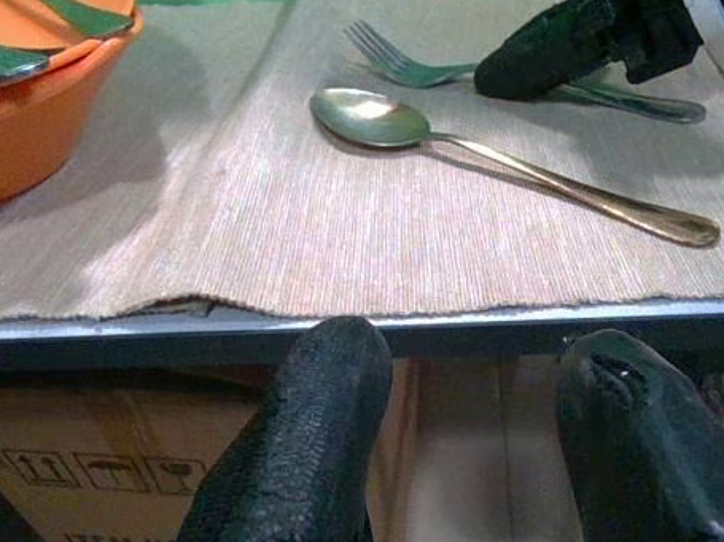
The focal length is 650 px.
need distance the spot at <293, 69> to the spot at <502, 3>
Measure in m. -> 0.150
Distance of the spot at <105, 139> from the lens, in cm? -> 32.1
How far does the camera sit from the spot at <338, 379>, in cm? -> 7.6
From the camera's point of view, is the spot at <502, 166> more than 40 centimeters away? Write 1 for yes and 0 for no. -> 0
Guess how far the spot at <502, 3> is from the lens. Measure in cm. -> 41.1
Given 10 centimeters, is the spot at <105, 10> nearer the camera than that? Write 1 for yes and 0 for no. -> 0
